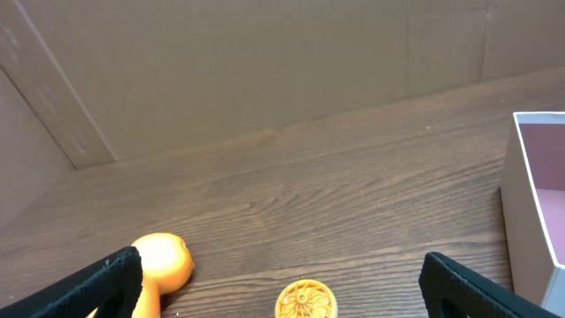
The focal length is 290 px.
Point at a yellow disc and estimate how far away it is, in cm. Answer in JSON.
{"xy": [305, 299], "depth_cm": 23.6}
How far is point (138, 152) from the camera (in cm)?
64.2
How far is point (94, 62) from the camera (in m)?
0.539
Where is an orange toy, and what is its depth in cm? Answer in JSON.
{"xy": [162, 262], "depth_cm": 27.8}
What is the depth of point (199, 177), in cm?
50.3
